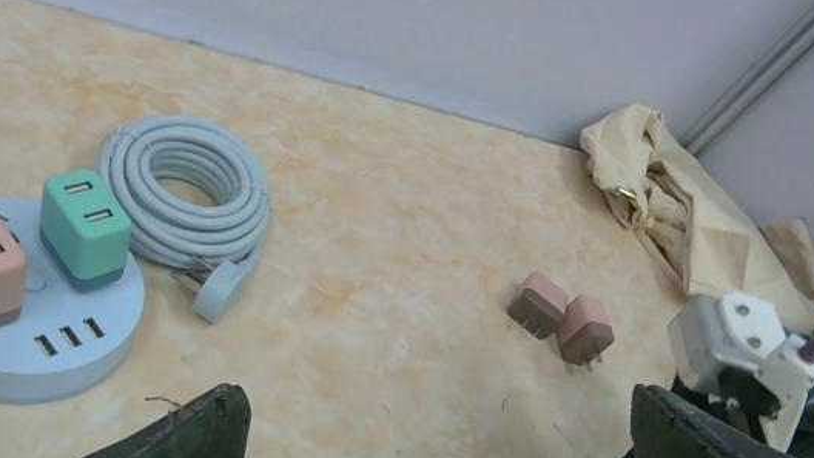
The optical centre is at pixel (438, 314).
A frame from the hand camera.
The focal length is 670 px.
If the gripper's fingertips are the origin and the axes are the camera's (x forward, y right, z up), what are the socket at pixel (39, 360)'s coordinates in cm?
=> (15.9, -18.6, -0.2)
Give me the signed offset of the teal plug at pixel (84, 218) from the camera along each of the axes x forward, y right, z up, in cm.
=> (30.5, -16.3, 4.4)
